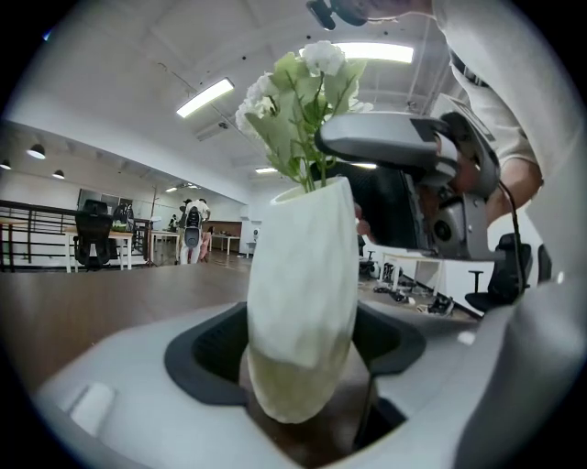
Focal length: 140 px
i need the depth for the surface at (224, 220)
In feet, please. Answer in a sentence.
Along the camera's viewing axis, the surface at (224, 220) is 17.7 ft out.

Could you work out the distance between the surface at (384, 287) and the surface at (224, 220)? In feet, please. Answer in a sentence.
The surface at (224, 220) lies at a distance from the surface at (384, 287) of about 19.4 ft.

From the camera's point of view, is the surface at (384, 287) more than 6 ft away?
Yes.

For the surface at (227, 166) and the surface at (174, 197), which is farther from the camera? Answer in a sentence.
Of the surface at (227, 166) and the surface at (174, 197), the camera is farther from the surface at (174, 197).

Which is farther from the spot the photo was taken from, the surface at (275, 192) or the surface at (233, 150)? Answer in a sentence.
Comparing the surface at (275, 192) with the surface at (233, 150), the object at greater depth is the surface at (275, 192).

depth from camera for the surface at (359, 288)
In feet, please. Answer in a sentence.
The distance from the camera to the surface at (359, 288) is 8.3 ft.

